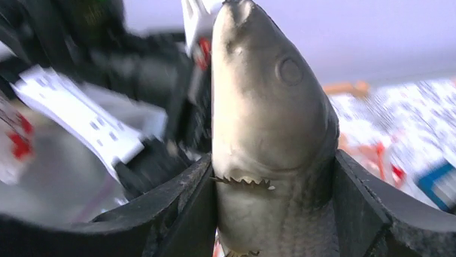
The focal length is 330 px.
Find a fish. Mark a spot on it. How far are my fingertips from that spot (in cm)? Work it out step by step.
Where the fingertips would meet: pixel (275, 156), depth ≈ 14.9 cm
Fish: pixel (275, 120), depth ≈ 10.6 cm
Ahead = object depth - fingertip depth = 10.6 - 14.9 = -4.3 cm
Right of the fingertips ≈ 0.0 cm
Down from the fingertips ≈ -1.7 cm
Straight-line distance = √(ahead² + right² + down²) = √((-4.3)² + 0.0² + (-1.7)²) = 4.6 cm
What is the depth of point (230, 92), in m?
0.104
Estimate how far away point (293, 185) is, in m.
0.117
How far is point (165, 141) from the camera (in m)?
0.267
